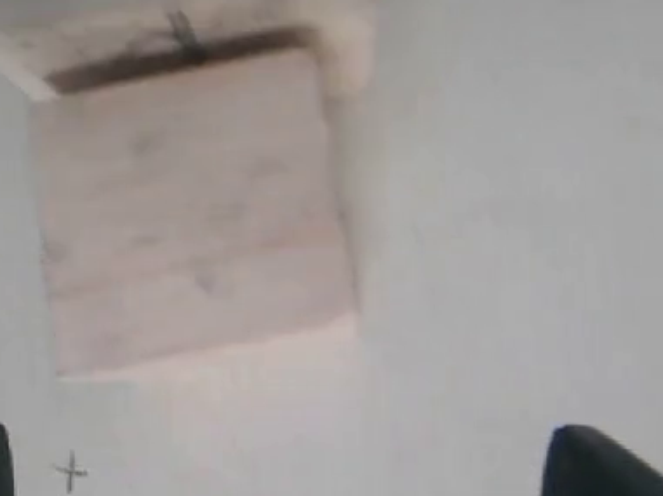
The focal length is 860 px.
Which one is farther, camera-wise: the surface at [274, 33] or the surface at [13, 225]? Answer: The surface at [13, 225].
Which one is farther, camera-wise: the surface at [72, 333] or the surface at [559, 305]? Answer: The surface at [559, 305].
Which one is farther, camera-wise: the surface at [606, 194] or the surface at [152, 228]? Answer: The surface at [606, 194].
What's the distance to the surface at [286, 428] from the camera position? Answer: Around 222 millimetres.
Find the distance between the surface at [606, 194] and the surface at [13, 225]. Answer: Around 159 millimetres.
Length of the straight line joining the surface at [286, 428] and the surface at [274, 33]? Answer: Around 101 millimetres.
